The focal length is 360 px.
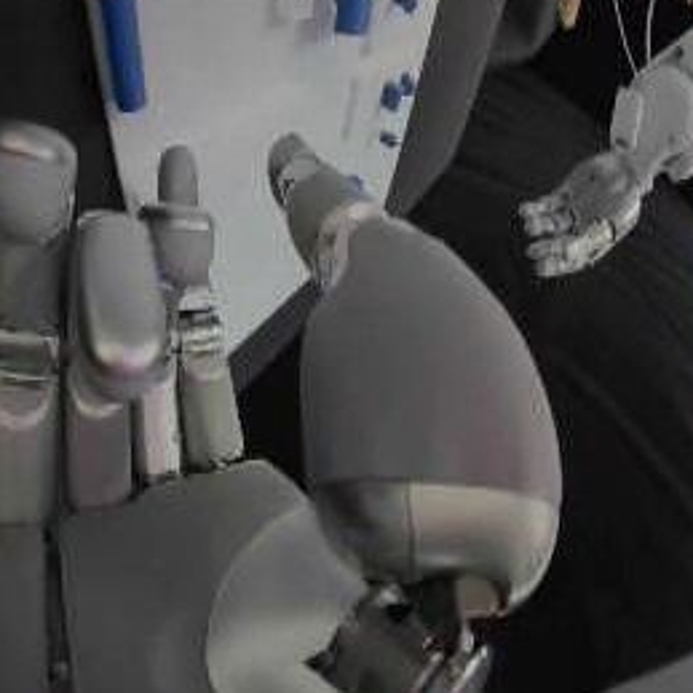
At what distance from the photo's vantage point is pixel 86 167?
4.99 inches

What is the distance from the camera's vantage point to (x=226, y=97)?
17.3 cm

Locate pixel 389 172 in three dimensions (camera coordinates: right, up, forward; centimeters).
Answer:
(6.6, 18.9, 48.2)

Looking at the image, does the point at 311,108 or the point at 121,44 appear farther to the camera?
the point at 311,108

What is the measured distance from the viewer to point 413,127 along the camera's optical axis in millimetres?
483

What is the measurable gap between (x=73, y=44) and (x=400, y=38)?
0.302 meters

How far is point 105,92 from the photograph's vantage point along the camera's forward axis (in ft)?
0.366

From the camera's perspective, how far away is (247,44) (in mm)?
164

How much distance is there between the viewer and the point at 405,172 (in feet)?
1.856

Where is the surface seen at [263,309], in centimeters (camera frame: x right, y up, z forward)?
(-8.8, 3.1, 37.7)

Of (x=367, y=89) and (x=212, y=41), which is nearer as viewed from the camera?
(x=212, y=41)

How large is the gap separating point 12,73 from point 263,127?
0.160 meters

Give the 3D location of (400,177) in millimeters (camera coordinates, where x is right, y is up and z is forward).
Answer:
(92, 208, 551)

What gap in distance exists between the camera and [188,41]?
0.434 ft

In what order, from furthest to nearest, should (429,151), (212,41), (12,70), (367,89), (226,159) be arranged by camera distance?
(429,151)
(367,89)
(226,159)
(212,41)
(12,70)

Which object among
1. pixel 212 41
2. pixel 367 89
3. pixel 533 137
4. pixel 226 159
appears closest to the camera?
pixel 212 41

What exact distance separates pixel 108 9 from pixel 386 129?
1.150 feet

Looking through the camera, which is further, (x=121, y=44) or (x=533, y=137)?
(x=533, y=137)

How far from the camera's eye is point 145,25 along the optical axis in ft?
0.358

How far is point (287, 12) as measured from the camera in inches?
6.58

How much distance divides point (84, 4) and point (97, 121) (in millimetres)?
46

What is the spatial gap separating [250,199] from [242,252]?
0.044 m

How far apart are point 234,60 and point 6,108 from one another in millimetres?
121
